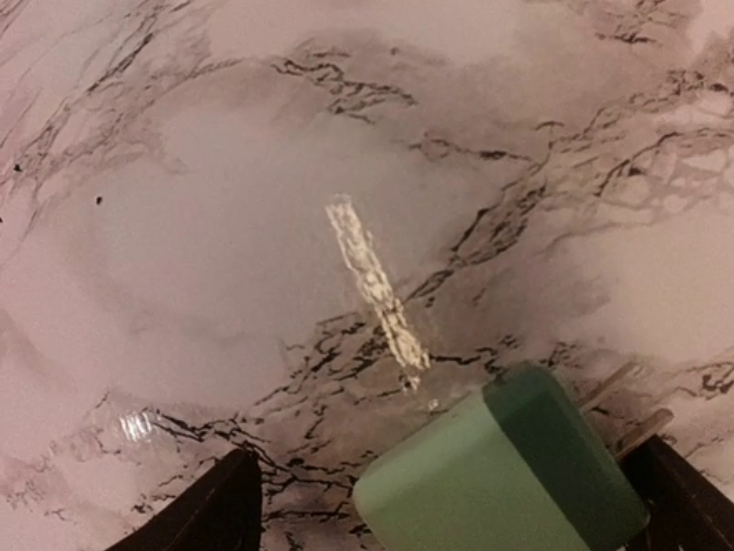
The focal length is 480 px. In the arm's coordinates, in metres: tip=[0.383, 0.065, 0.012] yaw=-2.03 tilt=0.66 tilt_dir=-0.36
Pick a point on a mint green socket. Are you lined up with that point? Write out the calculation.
Mint green socket: pixel (506, 484)
Going straight down, the gripper lands at: (434, 477)
Gap right in the image ≈ 0.014 m
Gap up in the image ≈ 0.004 m
Image right, in the arm's axes = (cos(yaw), sin(yaw)) = (cos(-2.03), sin(-2.03)) = (-0.443, -0.896)
Image up, in the arm's axes = (-sin(yaw), cos(yaw)) = (0.896, -0.443)
Move = gap right * image right + gap up * image up = 0.014 * (-0.443, -0.896) + 0.004 * (0.896, -0.443) = (-0.003, -0.014) m
Goal = tip + move = (0.383, 0.065) + (-0.003, -0.014) = (0.380, 0.051) m
Length of the move = sqrt((-0.003)^2 + (-0.014)^2) = 0.014 m
Lined up (within 0.02 m)? 0.014 < 0.02, so yes
